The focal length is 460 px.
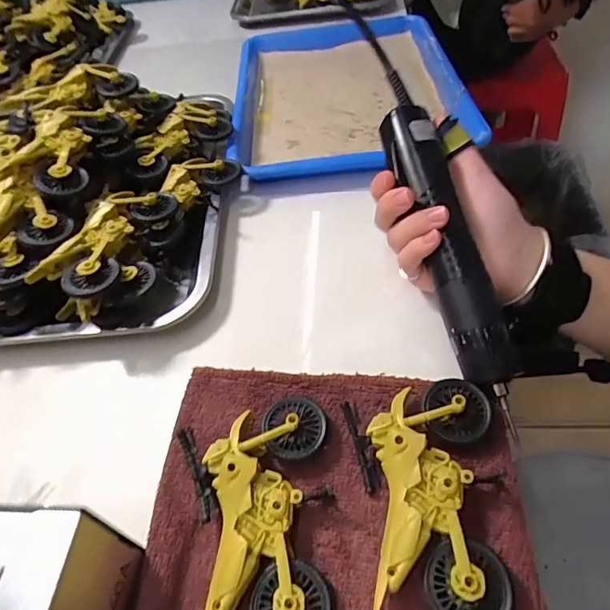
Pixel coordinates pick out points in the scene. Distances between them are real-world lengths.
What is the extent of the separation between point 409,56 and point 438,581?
57.2 cm

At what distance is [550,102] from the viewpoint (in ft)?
4.137

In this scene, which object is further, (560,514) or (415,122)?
(560,514)

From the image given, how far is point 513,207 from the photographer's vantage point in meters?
0.308

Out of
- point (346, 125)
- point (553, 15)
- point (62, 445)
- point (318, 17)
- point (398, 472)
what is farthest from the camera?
point (553, 15)

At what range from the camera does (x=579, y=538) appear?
35.1 cm

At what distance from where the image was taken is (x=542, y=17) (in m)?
0.910

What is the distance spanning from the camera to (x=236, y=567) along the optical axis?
221mm

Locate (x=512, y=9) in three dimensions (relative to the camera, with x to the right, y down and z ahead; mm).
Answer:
(444, -635, 968)

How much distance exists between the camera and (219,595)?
215mm

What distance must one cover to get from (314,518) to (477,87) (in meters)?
1.184

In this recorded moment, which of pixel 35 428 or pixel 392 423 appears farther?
pixel 35 428

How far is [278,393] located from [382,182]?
155 mm

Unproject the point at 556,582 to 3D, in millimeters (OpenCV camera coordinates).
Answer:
(181, 199, 342)

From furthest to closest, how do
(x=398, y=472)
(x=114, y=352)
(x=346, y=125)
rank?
(x=346, y=125) > (x=114, y=352) > (x=398, y=472)

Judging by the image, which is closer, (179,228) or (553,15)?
(179,228)

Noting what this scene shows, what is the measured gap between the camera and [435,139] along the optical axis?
31.5 centimetres

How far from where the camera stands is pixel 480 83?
1122mm

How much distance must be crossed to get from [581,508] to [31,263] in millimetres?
449

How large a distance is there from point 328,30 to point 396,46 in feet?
0.331

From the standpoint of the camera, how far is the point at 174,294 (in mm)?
366

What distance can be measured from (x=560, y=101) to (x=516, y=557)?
1394 millimetres

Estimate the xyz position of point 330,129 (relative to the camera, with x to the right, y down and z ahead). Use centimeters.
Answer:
(2.7, -18.9, 48.9)
